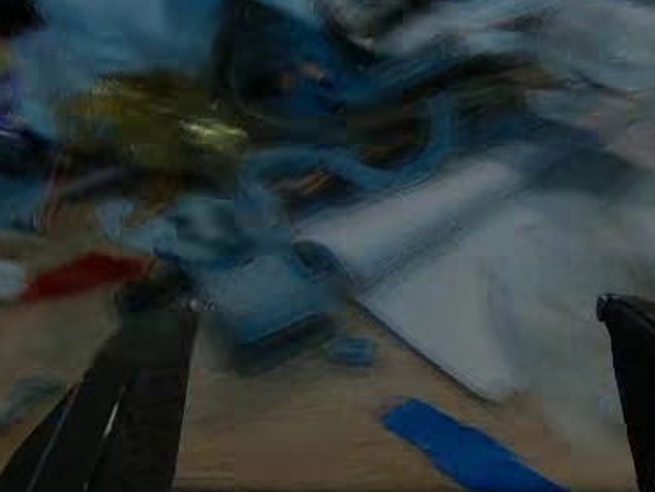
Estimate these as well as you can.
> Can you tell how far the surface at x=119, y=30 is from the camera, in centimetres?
41.4
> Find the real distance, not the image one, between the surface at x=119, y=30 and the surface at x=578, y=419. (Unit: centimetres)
32.7
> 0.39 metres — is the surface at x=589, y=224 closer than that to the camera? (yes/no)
Yes.
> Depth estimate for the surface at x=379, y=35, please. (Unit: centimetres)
41.7
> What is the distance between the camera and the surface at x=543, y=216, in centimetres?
32.4
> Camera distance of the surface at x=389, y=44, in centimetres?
41.0
